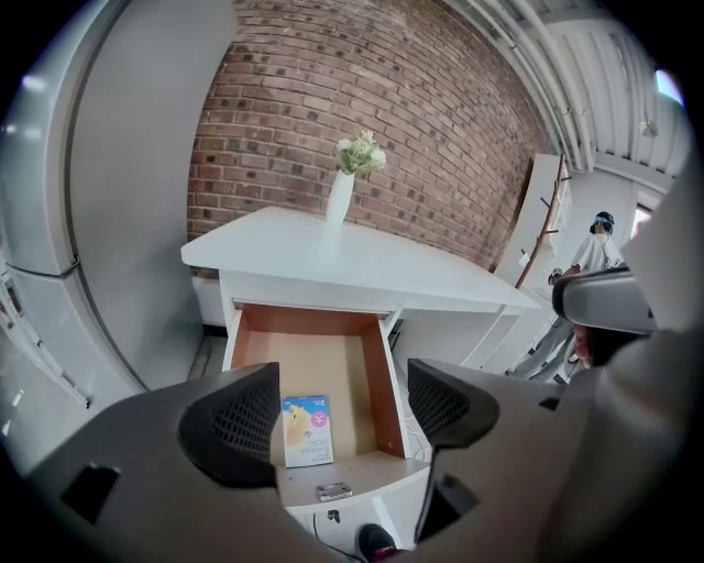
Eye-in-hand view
What's the camera depth reading for the spot at pixel x=263, y=417 (centimetres)? Just the number. 6.4
depth from camera for the spot at pixel x=243, y=360
In centimetres, please. Just the number. 27.2
What depth does the camera see the spot at pixel x=311, y=313 at (centimetres)? Just the number. 29.0
